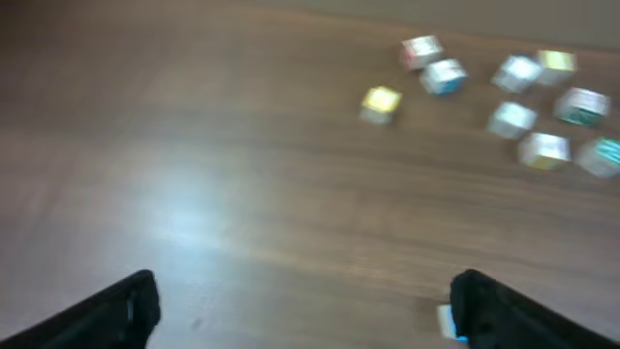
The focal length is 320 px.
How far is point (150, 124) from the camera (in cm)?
42.0
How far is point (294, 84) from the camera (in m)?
0.440
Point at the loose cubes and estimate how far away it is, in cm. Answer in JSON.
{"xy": [513, 117], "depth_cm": 37.6}
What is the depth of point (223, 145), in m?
0.405
